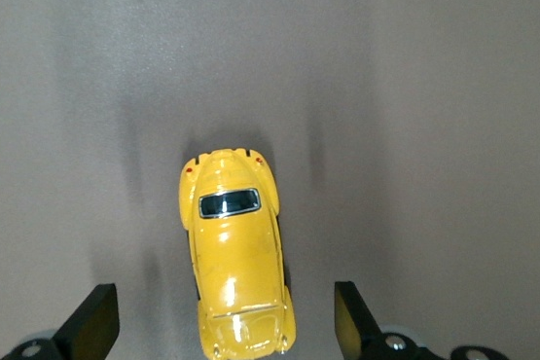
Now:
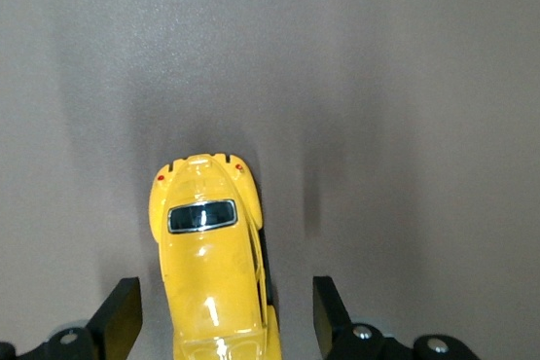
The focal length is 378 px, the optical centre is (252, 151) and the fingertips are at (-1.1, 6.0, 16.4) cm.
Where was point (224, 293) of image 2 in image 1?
[250, 271]
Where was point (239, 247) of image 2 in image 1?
[263, 230]
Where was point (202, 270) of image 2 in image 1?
[231, 250]
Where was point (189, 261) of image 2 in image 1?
[218, 242]
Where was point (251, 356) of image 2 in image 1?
[270, 329]
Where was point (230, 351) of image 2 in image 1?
[251, 325]
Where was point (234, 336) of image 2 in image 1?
[256, 310]
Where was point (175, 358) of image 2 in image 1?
[201, 333]
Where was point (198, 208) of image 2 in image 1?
[224, 196]
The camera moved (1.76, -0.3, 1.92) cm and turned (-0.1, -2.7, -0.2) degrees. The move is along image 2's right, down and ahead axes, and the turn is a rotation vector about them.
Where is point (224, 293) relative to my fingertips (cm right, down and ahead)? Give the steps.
Same point in image 1: (250, 271)
Lens distortion: small
With the camera's turn undone = (250, 271) rotated by (0.1, 2.7, 0.2) degrees = (267, 270)
Disparity in x = 267 − 224 = 43 px
Pixels from centre = 267 − 252 = 15 px
Depth = (focal length × move right − pixels from centre × move ahead) ÷ disparity = (378 × 1.76 − 15 × 1.92) ÷ 43 = (665.28 − 28.8) ÷ 43 = 636.48 ÷ 43 = 14.8 cm
Right of the camera = (x − centre x) × depth ÷ focal length = (224 − 252) × 14.8 ÷ 378 = -1.1 cm
Down from the camera = (y − centre y) × depth ÷ focal length = (293 − 151) × 14.8 ÷ 378 = 5.6 cm
Offset = (right, down, depth) − fingertips = (-1.1, 5.6, 14.8) − (-1.1, 6.0, 16.4) = (0.0, -0.4, -1.6) cm
Would the fingertips close on that exact spot? yes
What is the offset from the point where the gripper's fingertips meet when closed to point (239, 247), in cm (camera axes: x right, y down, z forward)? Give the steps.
Same point in image 1: (263, 230)
Lens distortion: small
With the camera's turn undone = (263, 230) rotated by (0.1, 2.7, 0.2) degrees = (281, 230)
Disparity in x = 281 − 239 = 42 px
Pixels from centre = 281 − 252 = 29 px
Depth = (focal length × move right − pixels from centre × move ahead) ÷ disparity = (378 × 1.76 − 29 × 1.92) ÷ 42 = (665.28 − 55.68) ÷ 42 = 609.6 ÷ 42 = 14.5 cm
Right of the camera = (x − centre x) × depth ÷ focal length = (239 − 252) × 14.5 ÷ 378 = -0.5 cm
Down from the camera = (y − centre y) × depth ÷ focal length = (247 − 151) × 14.5 ÷ 378 = 3.7 cm
Offset = (right, down, depth) − fingertips = (-0.5, 3.7, 14.5) − (-1.1, 6.0, 16.4) = (0.6, -2.3, -1.9) cm
Would the fingertips close on that exact spot? no
